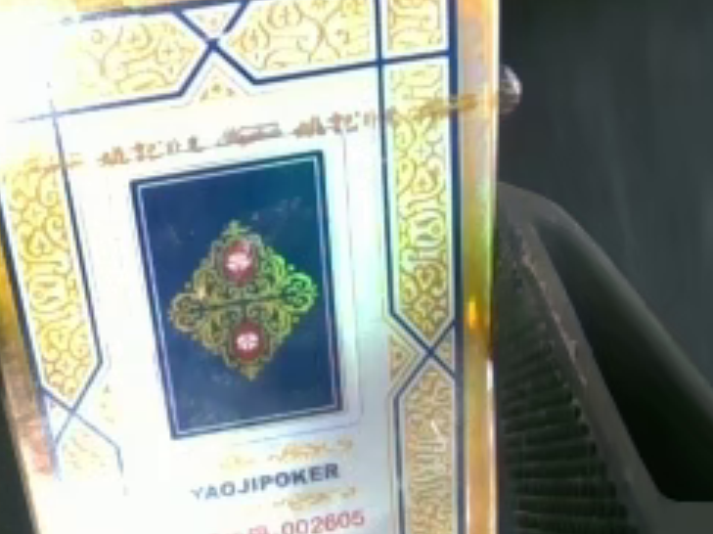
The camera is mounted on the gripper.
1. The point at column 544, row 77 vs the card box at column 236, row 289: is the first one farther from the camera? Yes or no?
yes
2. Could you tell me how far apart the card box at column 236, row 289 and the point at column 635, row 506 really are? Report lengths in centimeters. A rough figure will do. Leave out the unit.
5
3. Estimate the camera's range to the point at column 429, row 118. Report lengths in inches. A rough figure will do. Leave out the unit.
4
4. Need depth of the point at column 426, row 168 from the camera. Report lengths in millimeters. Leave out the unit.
116
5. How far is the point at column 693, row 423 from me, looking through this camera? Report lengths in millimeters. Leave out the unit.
100
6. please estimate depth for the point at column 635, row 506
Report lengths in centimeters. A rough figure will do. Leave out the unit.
9
